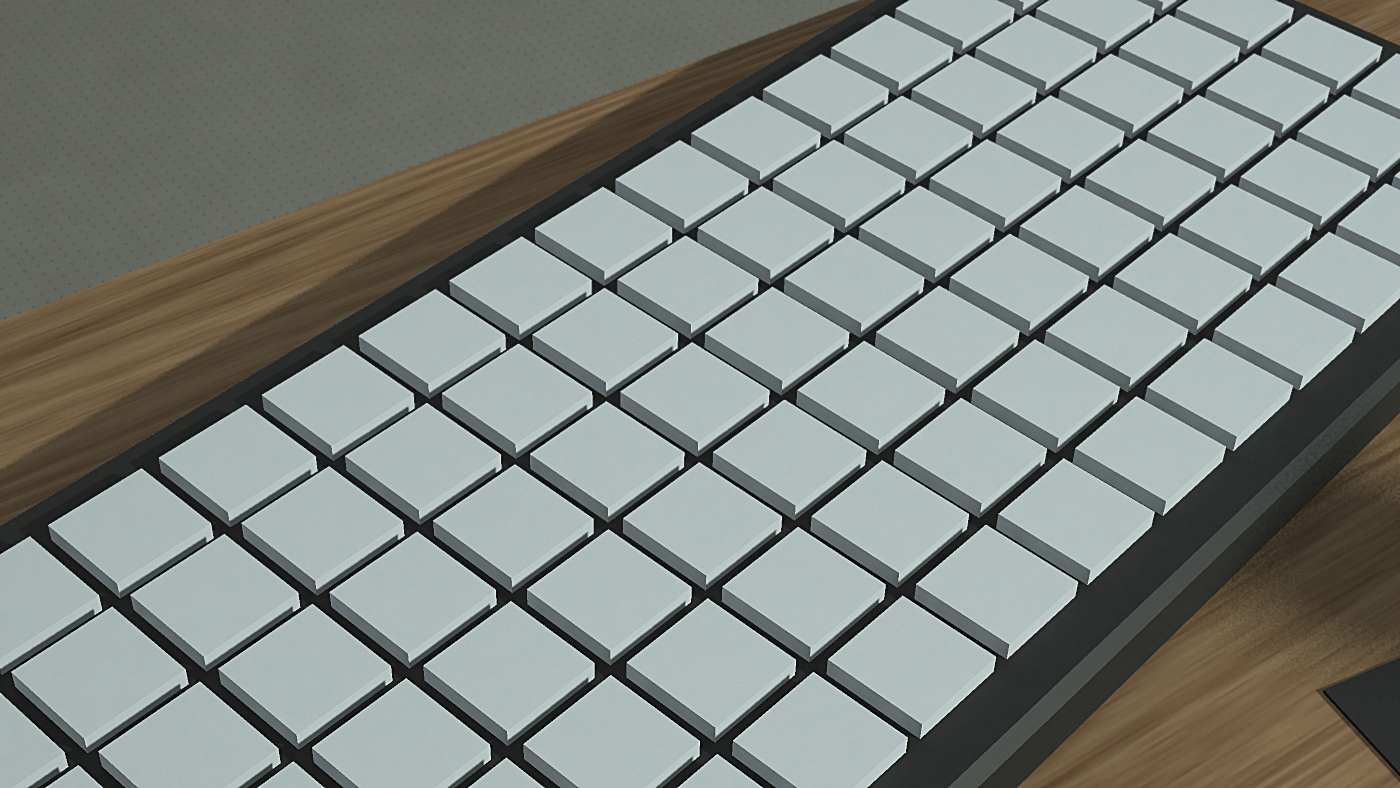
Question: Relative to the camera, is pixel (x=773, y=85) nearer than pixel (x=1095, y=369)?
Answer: no

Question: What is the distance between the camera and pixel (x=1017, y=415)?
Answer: 33 cm

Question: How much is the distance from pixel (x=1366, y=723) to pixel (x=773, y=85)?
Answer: 16 cm

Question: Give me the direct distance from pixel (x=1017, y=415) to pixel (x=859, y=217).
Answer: 5 cm

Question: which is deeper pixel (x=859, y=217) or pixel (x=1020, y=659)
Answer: pixel (x=859, y=217)

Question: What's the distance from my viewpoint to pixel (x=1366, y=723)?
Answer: 30 cm

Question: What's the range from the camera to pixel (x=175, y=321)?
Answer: 36 cm

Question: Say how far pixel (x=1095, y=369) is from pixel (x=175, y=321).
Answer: 15 cm

